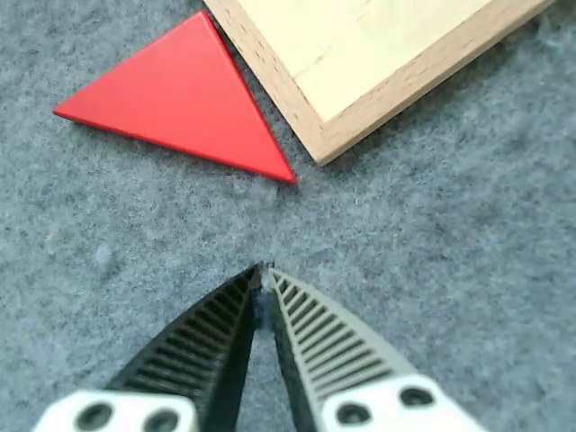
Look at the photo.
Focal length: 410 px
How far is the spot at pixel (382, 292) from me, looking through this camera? About 13.1 cm
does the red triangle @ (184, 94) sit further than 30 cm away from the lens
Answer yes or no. No
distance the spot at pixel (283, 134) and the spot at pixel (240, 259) About 4.6 cm
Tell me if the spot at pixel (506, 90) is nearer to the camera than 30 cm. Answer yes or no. Yes
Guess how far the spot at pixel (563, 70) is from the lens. About 12.2 cm
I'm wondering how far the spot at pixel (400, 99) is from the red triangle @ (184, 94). About 7.2 cm
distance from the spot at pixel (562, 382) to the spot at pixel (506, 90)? About 8.8 cm
